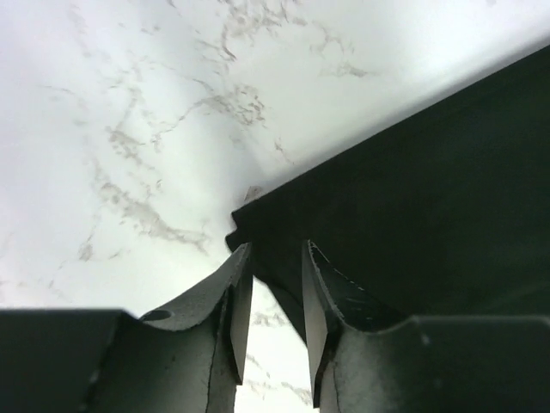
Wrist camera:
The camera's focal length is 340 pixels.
Question: Please tell me the depth of the point at (x=152, y=126) as seen from the camera.
Answer: The photo places the point at (x=152, y=126) at a depth of 17.0 centimeters.

Question: The point at (x=225, y=194) vs the point at (x=511, y=358): is the first one nearer the camera?
Answer: no

Question: What is the Euclidean distance between the point at (x=140, y=188) and the point at (x=225, y=194)?
Answer: The actual distance between the point at (x=140, y=188) and the point at (x=225, y=194) is close to 4.7 centimeters.

Question: Please report the distance between the lens and the point at (x=37, y=209).
Answer: The point at (x=37, y=209) has a depth from the camera of 19.4 centimeters.

Question: Depth of the point at (x=140, y=188) from the viewer?
Answer: In this image, the depth of the point at (x=140, y=188) is roughly 18.2 centimeters.

Question: I wonder if the point at (x=102, y=101) is further away from the camera than the point at (x=490, y=21).
Answer: yes

